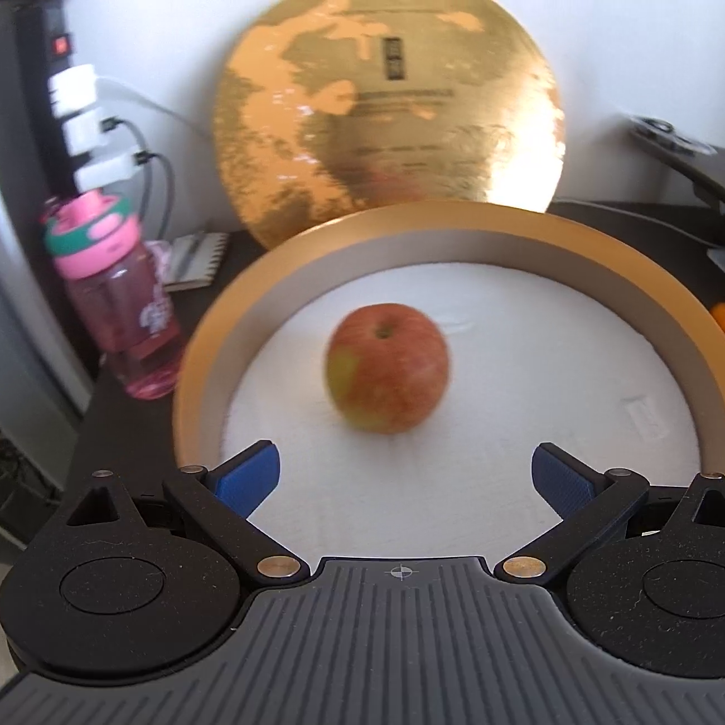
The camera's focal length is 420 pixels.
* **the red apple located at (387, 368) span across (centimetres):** 7.5
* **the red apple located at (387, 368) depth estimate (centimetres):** 22.7
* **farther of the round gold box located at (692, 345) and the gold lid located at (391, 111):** gold lid
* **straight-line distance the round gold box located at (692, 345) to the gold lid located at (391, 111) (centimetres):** 33.9
